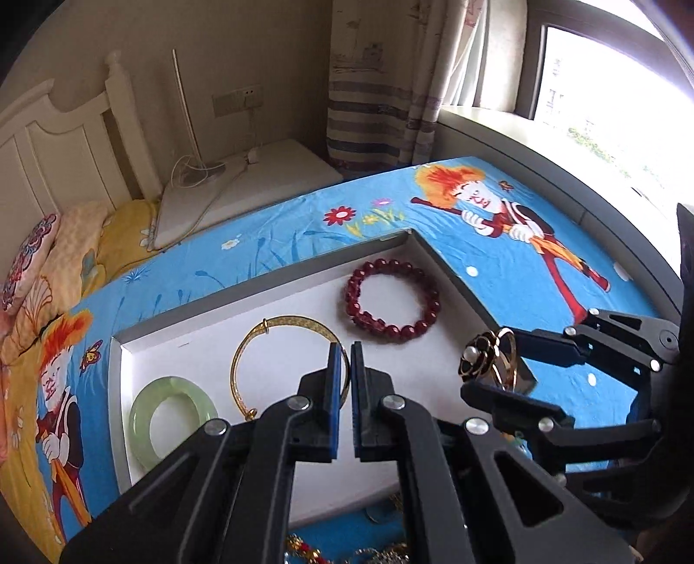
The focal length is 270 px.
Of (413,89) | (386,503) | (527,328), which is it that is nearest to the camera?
(386,503)

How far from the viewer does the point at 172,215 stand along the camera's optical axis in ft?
1.950

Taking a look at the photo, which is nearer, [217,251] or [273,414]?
[273,414]

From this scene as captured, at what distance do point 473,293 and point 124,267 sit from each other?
725 millimetres

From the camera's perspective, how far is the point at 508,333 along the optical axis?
13.3 cm

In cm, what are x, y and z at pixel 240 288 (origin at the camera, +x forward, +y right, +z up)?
(19.9, -8.3, -0.2)

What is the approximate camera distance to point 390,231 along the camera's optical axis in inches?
9.10

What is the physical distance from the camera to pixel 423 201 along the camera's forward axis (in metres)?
0.323

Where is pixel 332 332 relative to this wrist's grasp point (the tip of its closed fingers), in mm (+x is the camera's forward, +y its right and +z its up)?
(71, -10, -1)

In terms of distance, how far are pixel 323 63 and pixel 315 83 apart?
0.091 meters

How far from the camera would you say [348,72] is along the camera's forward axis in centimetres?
55.7

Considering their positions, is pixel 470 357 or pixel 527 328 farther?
pixel 527 328

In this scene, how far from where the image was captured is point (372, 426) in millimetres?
72

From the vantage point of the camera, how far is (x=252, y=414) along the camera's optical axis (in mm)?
156

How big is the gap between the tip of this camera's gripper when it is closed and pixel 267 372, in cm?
8.0

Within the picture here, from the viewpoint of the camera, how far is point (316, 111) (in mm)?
863

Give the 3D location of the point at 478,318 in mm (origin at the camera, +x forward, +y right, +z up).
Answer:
(185, 100, -25)

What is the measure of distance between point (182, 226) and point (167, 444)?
0.563 m

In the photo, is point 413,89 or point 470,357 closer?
point 470,357

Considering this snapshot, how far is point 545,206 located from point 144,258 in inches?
32.73

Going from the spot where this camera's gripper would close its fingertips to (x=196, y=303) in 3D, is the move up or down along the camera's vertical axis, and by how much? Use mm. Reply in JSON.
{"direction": "up", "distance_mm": 21}

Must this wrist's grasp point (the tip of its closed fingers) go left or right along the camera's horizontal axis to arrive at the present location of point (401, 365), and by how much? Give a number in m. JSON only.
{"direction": "right", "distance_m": 0.040}

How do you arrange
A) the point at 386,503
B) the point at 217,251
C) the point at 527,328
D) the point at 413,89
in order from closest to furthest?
the point at 386,503 < the point at 527,328 < the point at 217,251 < the point at 413,89

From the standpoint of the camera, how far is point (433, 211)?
12.12 inches

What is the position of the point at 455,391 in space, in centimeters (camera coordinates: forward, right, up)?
(16.8, 7.8, -7.5)

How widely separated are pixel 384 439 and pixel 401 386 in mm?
112
